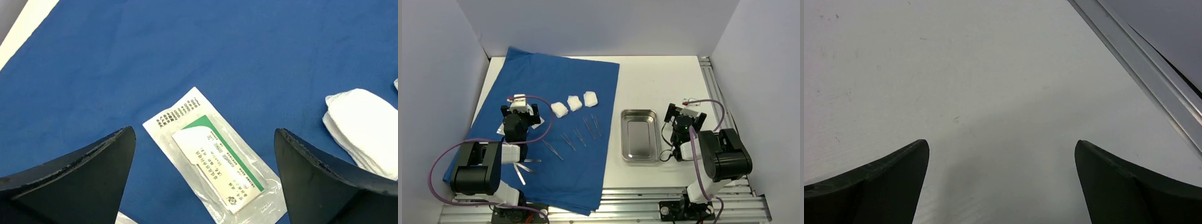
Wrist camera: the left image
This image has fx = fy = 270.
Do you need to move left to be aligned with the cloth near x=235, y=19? No.
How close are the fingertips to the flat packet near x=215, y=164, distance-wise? The gap is 7.1 cm.
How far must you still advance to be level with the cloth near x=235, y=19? About 18.2 cm along the axis.
